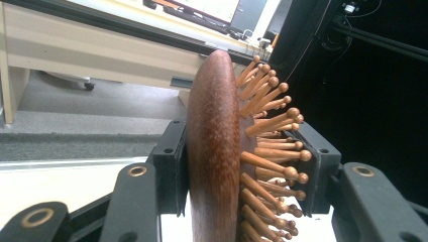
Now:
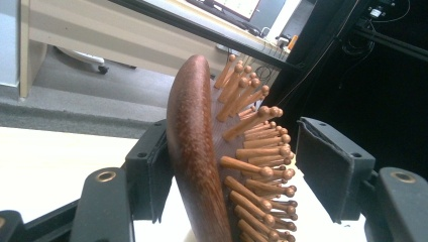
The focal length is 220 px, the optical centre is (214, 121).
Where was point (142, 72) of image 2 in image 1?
[129, 84]
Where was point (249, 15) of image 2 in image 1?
[230, 19]
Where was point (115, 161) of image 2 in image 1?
[92, 195]
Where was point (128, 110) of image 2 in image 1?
[118, 125]
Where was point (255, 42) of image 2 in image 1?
[237, 46]
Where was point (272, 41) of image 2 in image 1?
[254, 43]
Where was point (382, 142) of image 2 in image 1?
[368, 134]
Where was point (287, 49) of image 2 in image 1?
[270, 49]
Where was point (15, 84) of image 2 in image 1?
[0, 111]
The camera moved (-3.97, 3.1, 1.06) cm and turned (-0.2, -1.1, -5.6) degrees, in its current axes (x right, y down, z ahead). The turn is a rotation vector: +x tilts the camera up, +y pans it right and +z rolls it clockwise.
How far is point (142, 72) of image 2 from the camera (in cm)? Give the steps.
In image 1: (129, 84)
Lens distortion: small
Without the rotation = (129, 84) rotated by (0.2, 1.1, 5.6) degrees = (138, 76)
Disparity in x = 138 - 142 = -4 px, too small to triangulate
Depth ≈ 197.3 cm
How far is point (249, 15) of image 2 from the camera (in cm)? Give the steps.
In image 1: (230, 19)
Lens distortion: small
Without the rotation = (230, 19) rotated by (0.2, 1.1, 5.6) degrees = (244, 20)
Disparity in x = 244 - 249 = -5 px, too small to triangulate
Depth ≈ 159.2 cm
